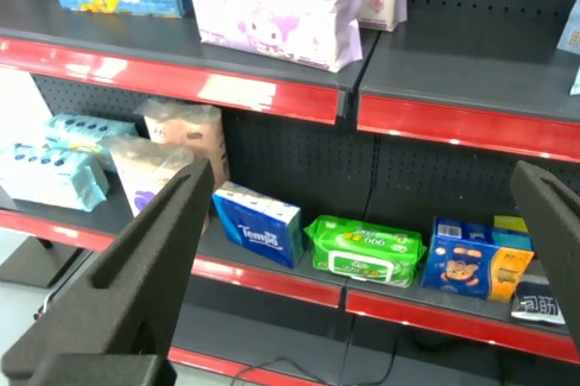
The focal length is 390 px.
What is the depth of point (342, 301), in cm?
68.9
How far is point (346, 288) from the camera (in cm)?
68.0
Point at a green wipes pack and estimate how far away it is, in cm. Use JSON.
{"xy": [364, 251], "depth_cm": 63.9}
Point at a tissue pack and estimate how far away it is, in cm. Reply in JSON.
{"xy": [44, 176], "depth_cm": 73.9}
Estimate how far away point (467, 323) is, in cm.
65.1
